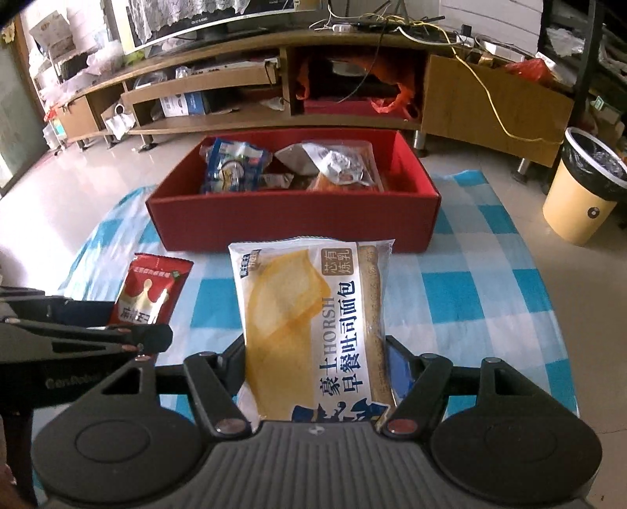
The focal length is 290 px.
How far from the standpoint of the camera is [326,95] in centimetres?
75.9

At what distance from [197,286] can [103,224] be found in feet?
0.773

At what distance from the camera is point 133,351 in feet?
0.329

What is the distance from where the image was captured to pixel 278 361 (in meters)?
0.124

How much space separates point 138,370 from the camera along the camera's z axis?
0.237 feet

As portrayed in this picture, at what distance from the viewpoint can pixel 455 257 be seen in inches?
11.18

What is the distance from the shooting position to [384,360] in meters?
0.121

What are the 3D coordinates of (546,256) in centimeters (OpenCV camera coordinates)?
(60.9, -4.2, 59.9)

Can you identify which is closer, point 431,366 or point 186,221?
point 431,366

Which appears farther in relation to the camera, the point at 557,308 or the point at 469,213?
the point at 557,308

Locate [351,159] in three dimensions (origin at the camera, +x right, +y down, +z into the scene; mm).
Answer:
(35, -115, 280)

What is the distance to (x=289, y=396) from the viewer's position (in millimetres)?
117

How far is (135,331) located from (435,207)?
0.813 feet

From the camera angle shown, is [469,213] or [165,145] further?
[165,145]

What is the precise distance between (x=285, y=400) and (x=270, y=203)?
17.8 cm

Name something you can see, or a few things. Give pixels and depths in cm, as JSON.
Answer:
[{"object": "bread packet", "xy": [314, 325], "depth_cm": 13.2}]

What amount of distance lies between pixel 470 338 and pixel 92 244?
482 mm

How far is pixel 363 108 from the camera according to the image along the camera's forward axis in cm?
74.2
